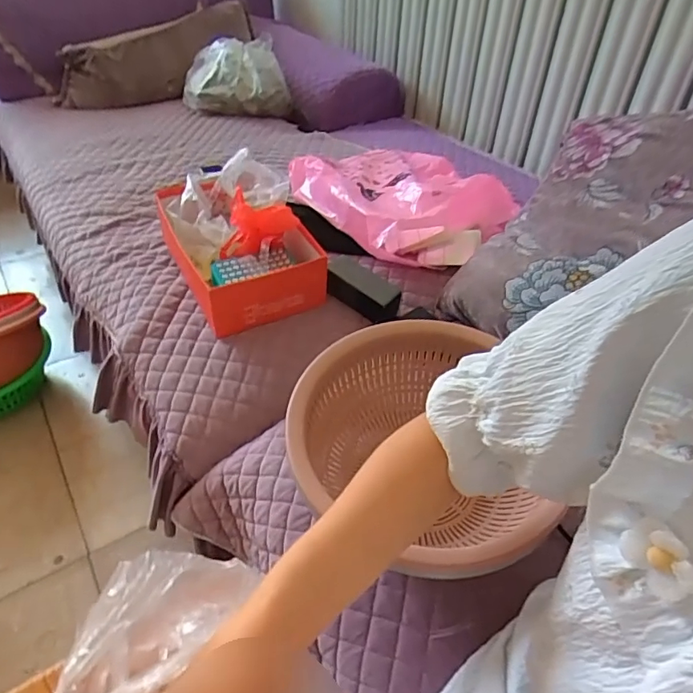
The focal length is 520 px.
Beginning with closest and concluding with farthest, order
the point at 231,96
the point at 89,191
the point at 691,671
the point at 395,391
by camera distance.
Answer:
the point at 691,671, the point at 395,391, the point at 89,191, the point at 231,96

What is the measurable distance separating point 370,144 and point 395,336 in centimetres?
96.3

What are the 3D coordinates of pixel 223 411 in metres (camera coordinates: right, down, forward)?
(-0.172, 0.090, 0.721)

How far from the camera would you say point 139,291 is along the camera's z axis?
2.830 feet

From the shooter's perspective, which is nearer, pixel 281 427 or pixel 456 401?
pixel 456 401

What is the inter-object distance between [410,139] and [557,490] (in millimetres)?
1294

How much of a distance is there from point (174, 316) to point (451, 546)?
0.569 metres

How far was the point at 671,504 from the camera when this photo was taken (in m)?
0.258

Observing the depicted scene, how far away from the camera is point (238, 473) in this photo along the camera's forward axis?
669 millimetres

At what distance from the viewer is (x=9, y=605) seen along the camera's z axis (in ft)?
2.997

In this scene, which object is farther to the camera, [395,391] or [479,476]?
[395,391]

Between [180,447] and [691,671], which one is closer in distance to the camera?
[691,671]

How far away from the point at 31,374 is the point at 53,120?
76.9cm

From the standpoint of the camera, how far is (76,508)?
3.447 feet

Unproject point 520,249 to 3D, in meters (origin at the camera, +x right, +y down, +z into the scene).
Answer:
(0.253, -0.140, 0.748)

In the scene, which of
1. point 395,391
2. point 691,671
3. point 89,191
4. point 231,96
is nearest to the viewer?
point 691,671

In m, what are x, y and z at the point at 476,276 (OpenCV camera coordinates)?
(0.191, -0.104, 0.761)

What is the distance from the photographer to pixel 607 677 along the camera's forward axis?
0.990 feet

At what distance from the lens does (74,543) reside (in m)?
1.004

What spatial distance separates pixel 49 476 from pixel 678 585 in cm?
115.1

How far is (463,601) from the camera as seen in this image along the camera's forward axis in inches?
20.70

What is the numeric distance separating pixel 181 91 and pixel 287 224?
95.3 centimetres

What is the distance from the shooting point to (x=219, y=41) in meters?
1.386
